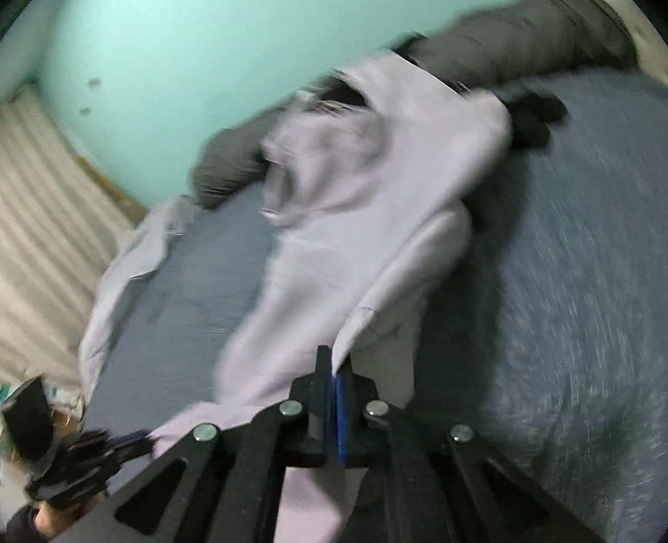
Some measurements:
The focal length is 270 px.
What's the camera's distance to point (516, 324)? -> Depth: 0.211 meters.
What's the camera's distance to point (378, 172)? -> Depth: 0.408 meters.
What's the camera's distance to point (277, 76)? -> Depth: 0.874 meters.
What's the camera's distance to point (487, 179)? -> Depth: 0.344 meters.
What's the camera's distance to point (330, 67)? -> Depth: 0.820 meters.
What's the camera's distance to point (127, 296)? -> Depth: 0.927 meters.
